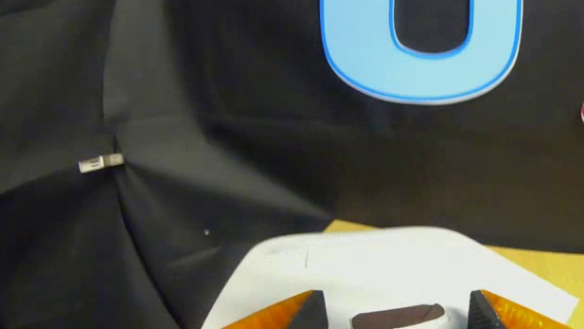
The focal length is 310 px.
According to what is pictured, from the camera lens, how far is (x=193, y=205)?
0.70m

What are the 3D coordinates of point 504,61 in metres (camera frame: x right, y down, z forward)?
(0.264, -0.162, 0.304)

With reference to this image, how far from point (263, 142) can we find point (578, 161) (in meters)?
0.57

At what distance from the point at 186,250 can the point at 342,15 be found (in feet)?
2.19

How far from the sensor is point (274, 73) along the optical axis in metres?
0.49

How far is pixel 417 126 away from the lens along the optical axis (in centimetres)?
42.5

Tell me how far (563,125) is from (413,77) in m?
0.24

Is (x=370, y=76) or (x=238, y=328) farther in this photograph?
(x=370, y=76)

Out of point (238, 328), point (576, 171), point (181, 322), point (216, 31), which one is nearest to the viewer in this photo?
point (238, 328)

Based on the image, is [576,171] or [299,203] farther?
[299,203]

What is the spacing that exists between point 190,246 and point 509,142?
731 millimetres

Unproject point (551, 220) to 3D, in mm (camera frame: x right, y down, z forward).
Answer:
(461, 119, 394)

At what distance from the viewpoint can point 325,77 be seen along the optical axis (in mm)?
454

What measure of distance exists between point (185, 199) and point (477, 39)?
682mm

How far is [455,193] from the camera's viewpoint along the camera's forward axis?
464mm

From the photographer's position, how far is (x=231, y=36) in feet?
1.64

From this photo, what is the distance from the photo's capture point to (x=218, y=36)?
515 mm

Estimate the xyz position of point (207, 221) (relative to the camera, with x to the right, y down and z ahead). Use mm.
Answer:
(-213, 150, 717)

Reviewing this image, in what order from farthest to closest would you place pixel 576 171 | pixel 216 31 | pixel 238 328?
pixel 216 31 → pixel 576 171 → pixel 238 328

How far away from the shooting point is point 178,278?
2.281 ft

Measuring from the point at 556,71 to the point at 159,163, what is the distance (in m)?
0.78

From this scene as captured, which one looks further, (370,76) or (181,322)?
(181,322)

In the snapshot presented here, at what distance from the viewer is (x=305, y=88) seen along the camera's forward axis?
1.586 feet
